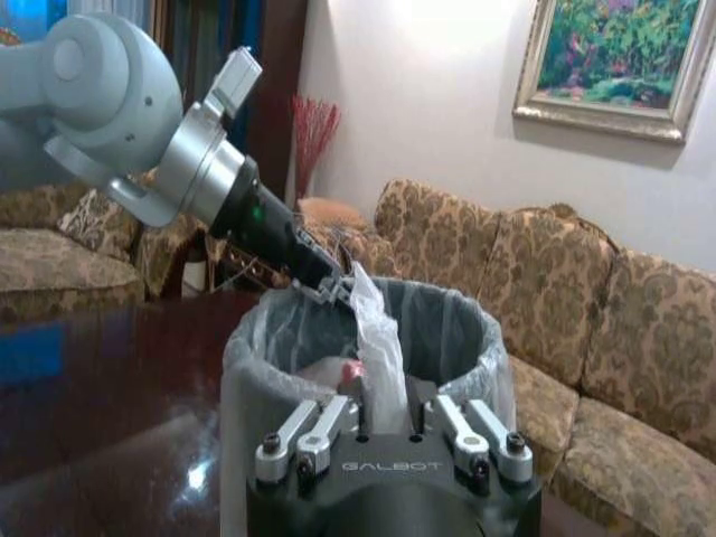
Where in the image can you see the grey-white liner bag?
(376, 318)

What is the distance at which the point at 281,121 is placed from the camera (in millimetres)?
3065

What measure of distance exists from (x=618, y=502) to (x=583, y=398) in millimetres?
587

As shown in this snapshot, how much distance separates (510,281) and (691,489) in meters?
0.906

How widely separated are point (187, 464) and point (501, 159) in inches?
81.29

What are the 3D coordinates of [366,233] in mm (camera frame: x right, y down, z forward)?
(31, -187, 2200)

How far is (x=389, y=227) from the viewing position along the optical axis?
2256mm

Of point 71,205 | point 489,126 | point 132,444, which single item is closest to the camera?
point 132,444

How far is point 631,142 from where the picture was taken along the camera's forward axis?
1.817 meters

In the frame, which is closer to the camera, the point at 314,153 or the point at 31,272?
the point at 31,272

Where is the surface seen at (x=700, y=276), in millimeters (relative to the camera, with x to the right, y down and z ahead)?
(1379, 8, 1463)

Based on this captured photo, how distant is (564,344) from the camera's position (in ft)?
5.569

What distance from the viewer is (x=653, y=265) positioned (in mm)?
1557

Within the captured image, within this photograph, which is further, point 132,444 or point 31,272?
point 31,272

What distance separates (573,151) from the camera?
6.448 feet

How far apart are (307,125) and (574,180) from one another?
1.860 meters

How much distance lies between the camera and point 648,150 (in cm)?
177.8

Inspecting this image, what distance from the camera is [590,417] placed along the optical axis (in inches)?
56.41
